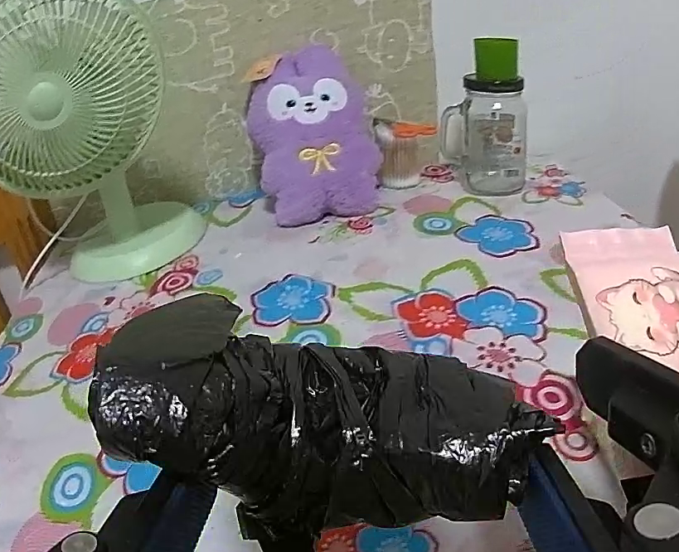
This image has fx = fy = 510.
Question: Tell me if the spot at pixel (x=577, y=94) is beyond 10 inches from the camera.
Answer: Yes

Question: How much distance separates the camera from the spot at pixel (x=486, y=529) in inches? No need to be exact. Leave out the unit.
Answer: 9

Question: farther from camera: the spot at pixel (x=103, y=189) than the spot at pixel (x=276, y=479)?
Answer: Yes

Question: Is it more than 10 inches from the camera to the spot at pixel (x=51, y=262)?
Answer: Yes

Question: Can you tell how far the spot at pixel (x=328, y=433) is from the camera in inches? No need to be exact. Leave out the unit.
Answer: 4

